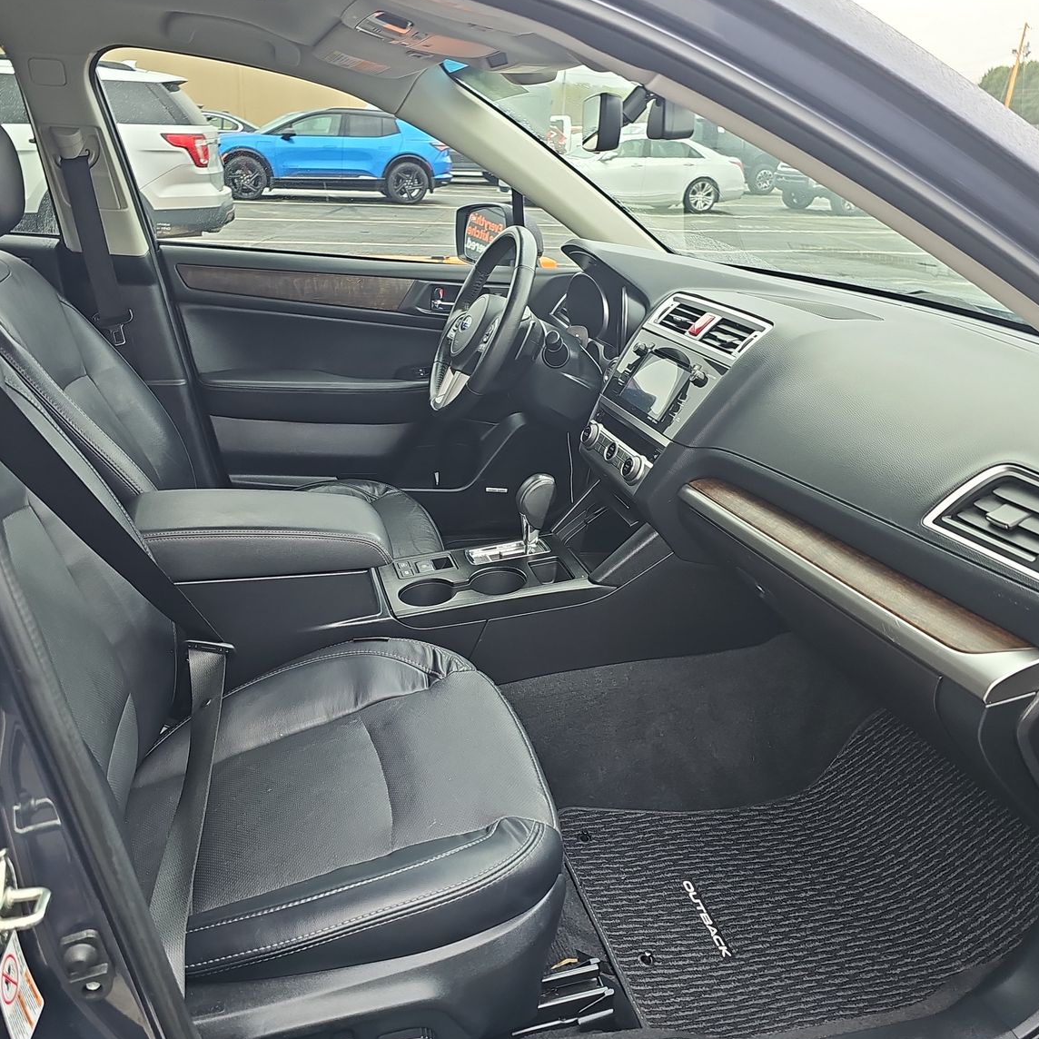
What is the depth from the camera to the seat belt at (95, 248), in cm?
188.4
